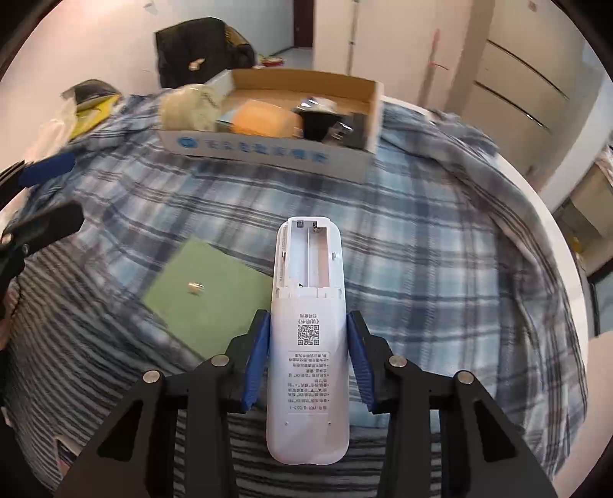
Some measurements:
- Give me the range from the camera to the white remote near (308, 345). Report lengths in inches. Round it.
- approx. 4 in
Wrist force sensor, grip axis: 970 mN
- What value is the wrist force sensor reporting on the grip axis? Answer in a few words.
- 970 mN
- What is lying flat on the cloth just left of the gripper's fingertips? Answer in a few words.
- A flat green square
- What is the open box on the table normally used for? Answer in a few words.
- Holding or storing items
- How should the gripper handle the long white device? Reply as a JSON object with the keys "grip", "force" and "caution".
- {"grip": "close the fingers on its two long sides", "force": "gentle but firm", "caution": "the casing is smooth and may slip, so lift slowly and avoid dropping it"}
